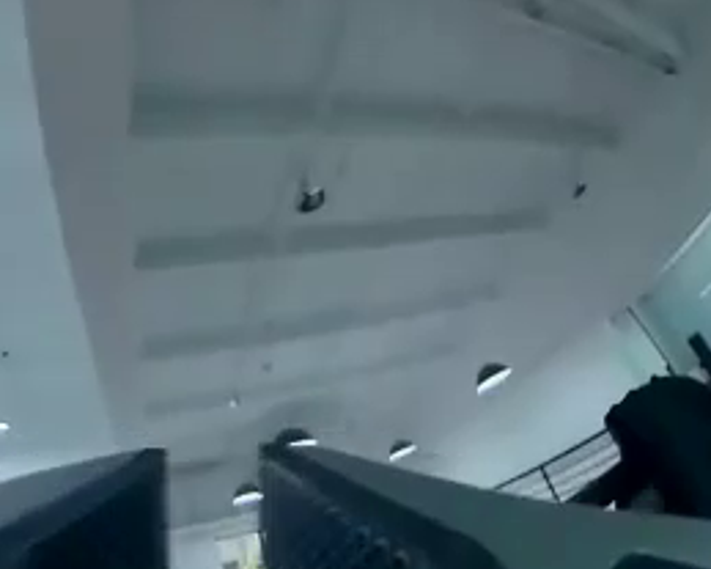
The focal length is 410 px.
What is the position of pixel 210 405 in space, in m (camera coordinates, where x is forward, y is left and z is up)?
(5.206, 1.862, -1.656)

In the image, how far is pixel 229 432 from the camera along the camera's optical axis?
5.879m

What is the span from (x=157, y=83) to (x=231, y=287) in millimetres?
2137

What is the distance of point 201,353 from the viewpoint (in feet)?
14.140

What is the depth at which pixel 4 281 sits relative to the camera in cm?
256.4

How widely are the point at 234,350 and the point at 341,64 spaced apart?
3.256m

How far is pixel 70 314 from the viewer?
3215 millimetres

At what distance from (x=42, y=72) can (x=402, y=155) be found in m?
2.997

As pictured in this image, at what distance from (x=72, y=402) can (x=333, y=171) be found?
417.8 cm

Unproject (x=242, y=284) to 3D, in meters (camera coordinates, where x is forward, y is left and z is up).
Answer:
(3.819, 1.046, -0.007)

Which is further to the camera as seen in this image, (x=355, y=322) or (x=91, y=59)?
(x=355, y=322)

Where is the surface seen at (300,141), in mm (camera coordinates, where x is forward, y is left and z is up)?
(2810, 351, 1002)

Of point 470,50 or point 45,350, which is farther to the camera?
point 45,350

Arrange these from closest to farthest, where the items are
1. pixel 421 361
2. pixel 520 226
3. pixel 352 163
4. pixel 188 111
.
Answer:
pixel 188 111, pixel 352 163, pixel 520 226, pixel 421 361

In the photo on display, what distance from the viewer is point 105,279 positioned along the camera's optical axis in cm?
121.5

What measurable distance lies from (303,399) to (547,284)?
3.908 m

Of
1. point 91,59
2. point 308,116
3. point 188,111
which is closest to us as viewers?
point 91,59

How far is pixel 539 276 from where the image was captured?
6.019 m

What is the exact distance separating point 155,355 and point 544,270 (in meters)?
5.216

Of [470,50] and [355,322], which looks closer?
[470,50]

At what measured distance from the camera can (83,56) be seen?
65.8cm

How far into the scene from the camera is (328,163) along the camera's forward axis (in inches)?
121.16

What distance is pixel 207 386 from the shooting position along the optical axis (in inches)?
191.63
